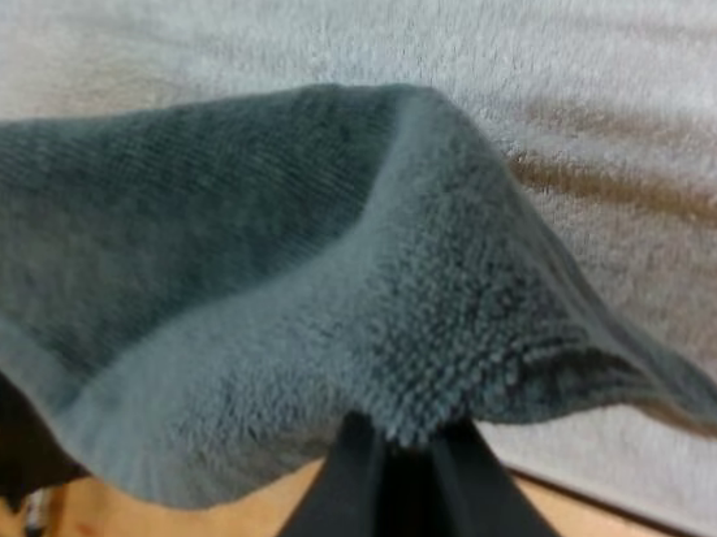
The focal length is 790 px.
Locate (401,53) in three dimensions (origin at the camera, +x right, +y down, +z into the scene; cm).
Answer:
(1.7, -8.7, 32.1)

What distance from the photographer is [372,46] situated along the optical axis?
1.085 ft

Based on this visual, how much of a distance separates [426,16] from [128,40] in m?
0.197

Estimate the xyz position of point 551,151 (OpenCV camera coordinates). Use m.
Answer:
(0.069, -0.042, 0.282)

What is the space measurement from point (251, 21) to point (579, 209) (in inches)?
7.79

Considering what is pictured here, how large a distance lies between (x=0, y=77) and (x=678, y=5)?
16.19 inches

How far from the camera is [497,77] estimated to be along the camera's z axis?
0.967 feet

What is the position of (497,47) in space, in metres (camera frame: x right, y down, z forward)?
(0.052, -0.082, 0.295)

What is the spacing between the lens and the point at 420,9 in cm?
31.7

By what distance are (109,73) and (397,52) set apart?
0.196m

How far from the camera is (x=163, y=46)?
0.423 meters

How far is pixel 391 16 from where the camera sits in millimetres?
325

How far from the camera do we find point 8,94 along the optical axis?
19.63 inches

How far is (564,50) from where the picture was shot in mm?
280

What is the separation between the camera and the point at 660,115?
0.262 meters

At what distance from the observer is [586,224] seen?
274 millimetres
